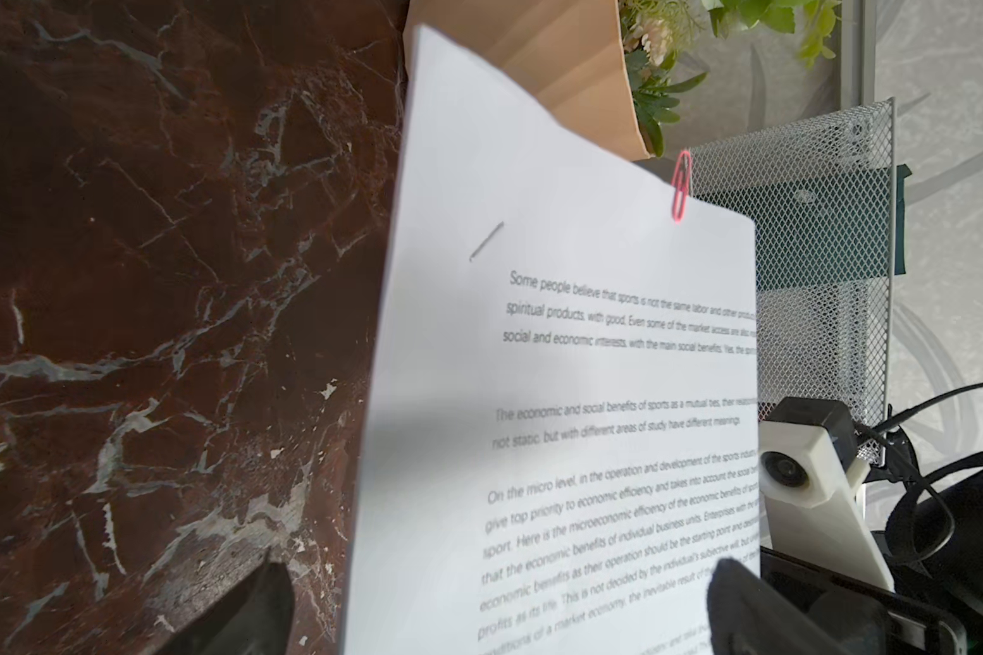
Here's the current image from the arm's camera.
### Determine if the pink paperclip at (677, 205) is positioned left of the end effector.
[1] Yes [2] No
[2] No

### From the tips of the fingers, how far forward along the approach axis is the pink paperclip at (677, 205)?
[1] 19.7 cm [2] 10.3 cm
[2] 10.3 cm

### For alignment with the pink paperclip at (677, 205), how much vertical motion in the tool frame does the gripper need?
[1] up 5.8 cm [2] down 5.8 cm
[1] up 5.8 cm

